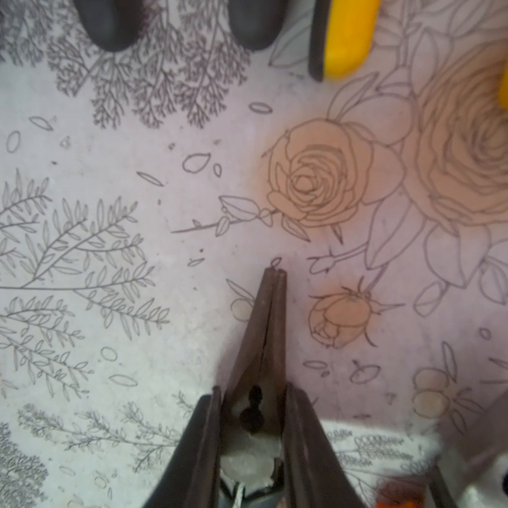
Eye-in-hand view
claw tip to the pliers at (253, 454) distance (centimeters): 1.1
